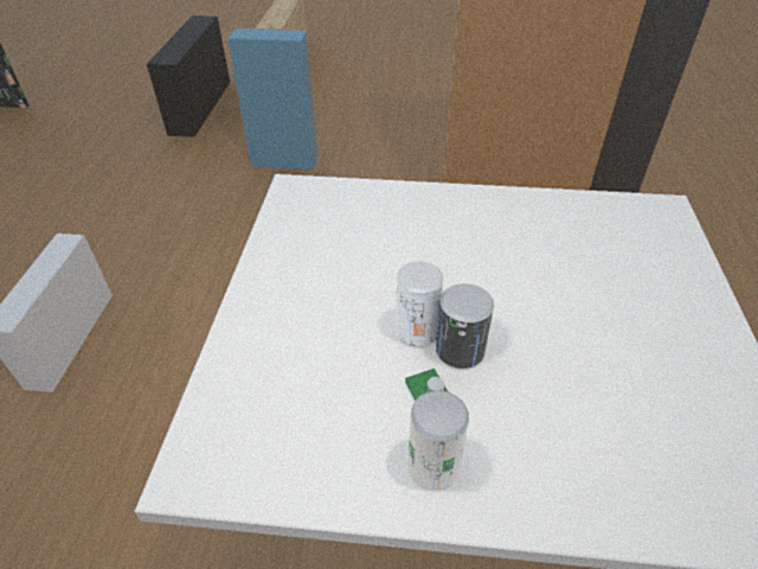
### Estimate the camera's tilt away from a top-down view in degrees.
about 46°

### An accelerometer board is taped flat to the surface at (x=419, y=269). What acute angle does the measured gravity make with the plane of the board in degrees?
about 90°

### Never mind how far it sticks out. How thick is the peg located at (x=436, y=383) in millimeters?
about 23 millimeters

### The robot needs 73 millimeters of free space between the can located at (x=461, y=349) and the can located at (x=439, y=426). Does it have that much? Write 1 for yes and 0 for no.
1

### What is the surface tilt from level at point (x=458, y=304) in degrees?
about 0°

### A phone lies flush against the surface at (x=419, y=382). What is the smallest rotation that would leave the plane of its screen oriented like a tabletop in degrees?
about 0°

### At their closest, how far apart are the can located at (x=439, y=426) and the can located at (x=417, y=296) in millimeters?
about 161 millimeters

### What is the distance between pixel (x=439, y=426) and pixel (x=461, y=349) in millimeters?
about 190 millimeters

